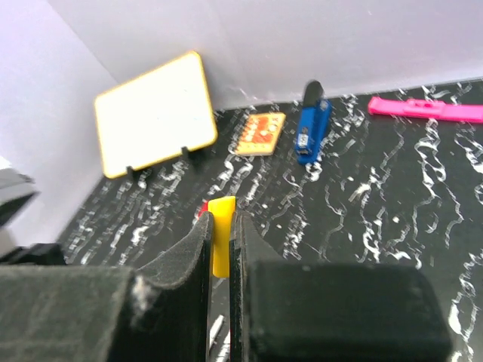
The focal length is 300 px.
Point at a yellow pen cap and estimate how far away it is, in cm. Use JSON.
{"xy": [222, 210], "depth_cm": 14.3}
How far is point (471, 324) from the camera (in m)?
0.28
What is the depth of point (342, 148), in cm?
47.7
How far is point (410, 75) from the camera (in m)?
0.49
